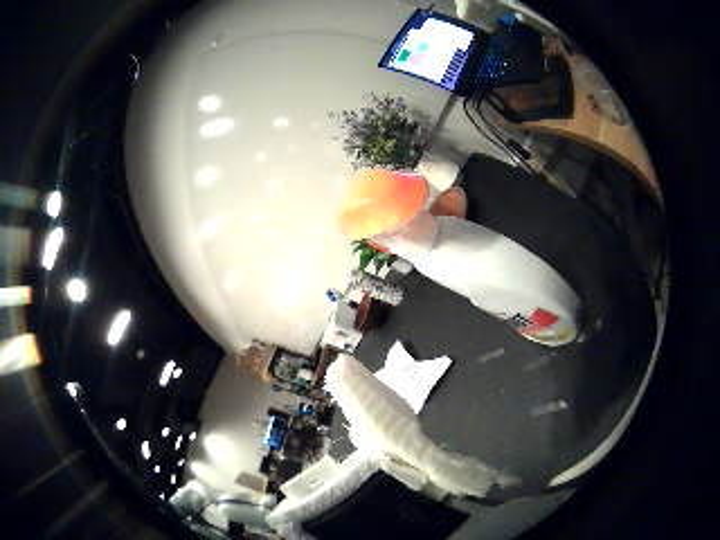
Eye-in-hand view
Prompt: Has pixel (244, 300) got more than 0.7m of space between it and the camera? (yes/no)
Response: yes

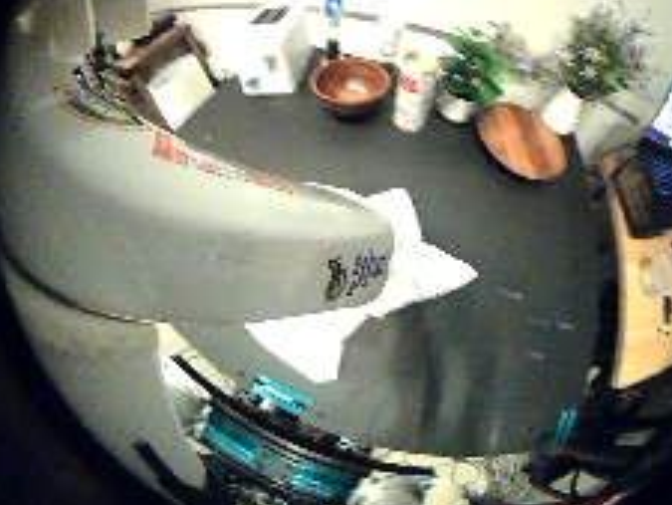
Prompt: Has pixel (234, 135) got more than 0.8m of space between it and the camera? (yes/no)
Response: no

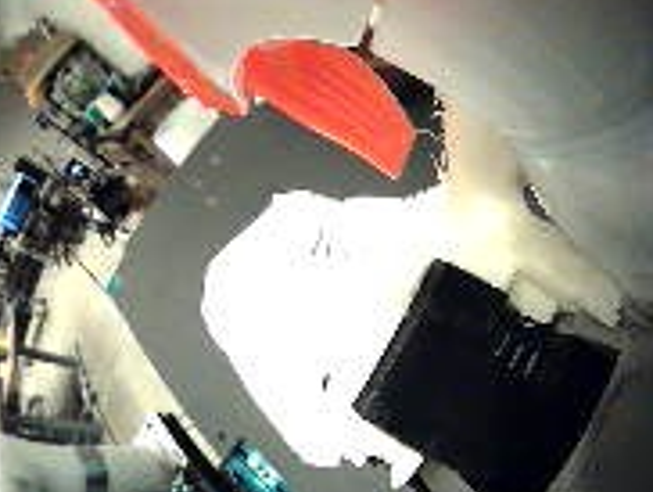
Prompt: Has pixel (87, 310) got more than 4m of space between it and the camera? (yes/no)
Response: no

